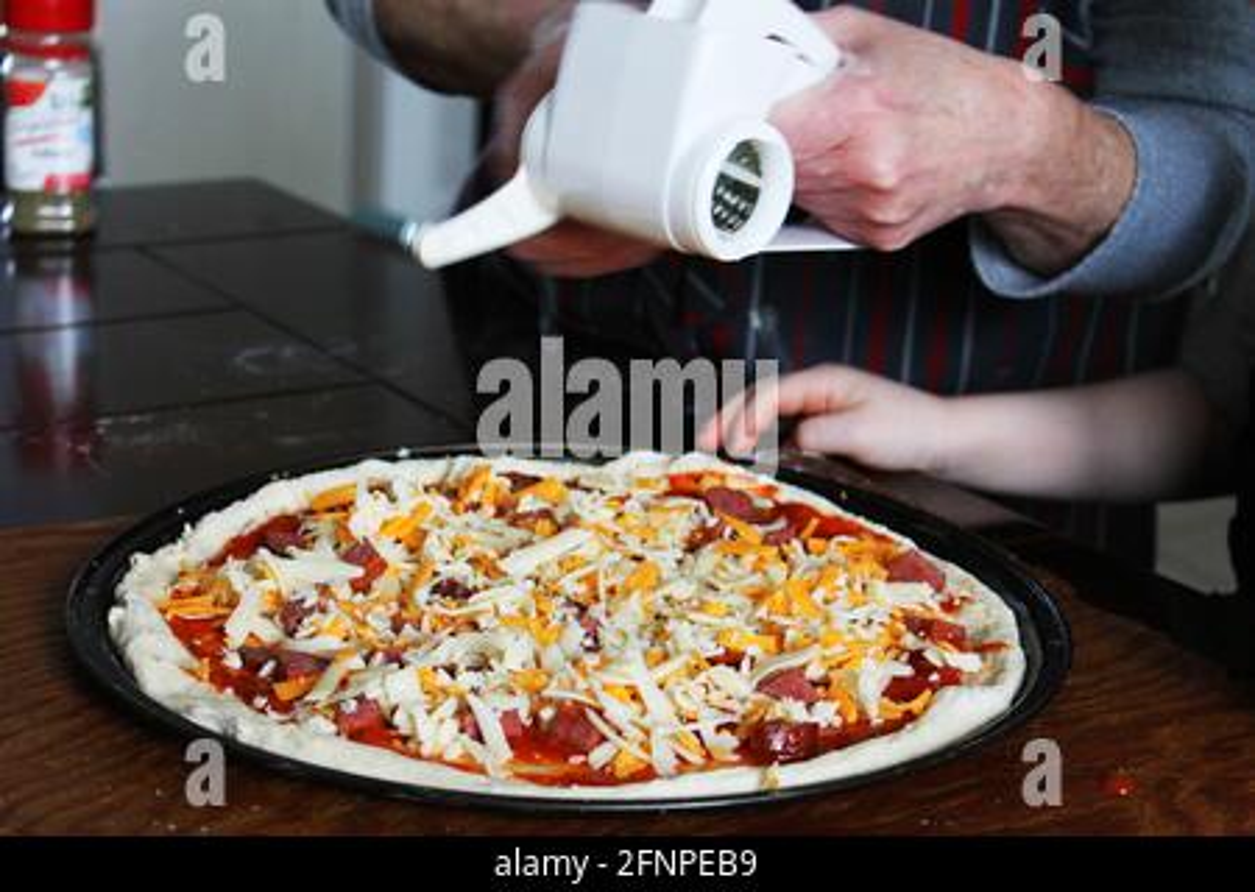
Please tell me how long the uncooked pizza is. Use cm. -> 29
